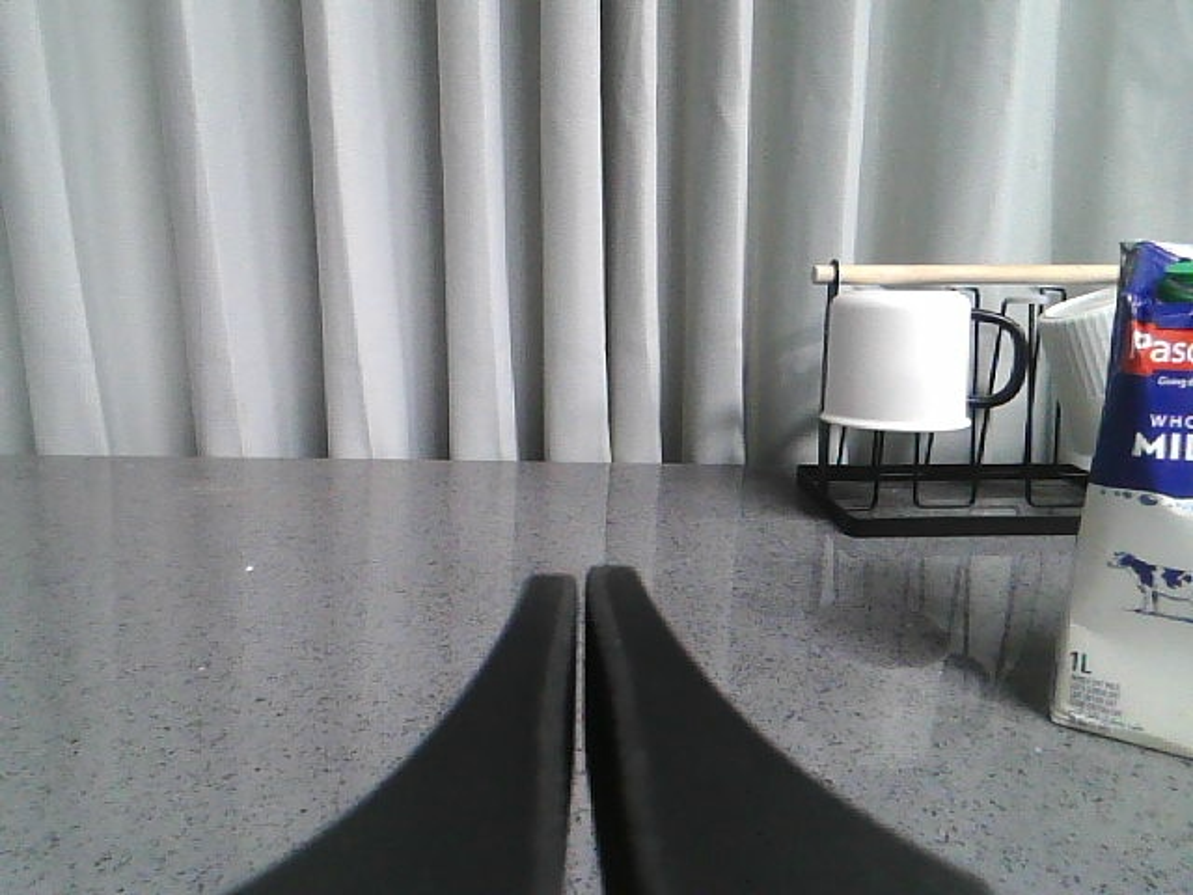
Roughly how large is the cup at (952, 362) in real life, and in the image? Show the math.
Physical size ~ 12.8 cm
Edge pixels: (829, 354), (1026, 368)
Size in the image = sqrt((1026 - 829)**2 + (368 - 354)**2) = 197 px
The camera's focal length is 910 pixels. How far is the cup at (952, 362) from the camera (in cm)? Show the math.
Depth = focal length * physical size / size in the image = 910 * 12.8 / 197 = 59.1 cm
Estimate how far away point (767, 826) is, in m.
0.064
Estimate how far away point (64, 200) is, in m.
0.779
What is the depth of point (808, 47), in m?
0.743
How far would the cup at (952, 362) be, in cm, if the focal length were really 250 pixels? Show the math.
Depth = focal length * physical size / size in the image = 250 * 12.8 / 197 = 16.2 cm
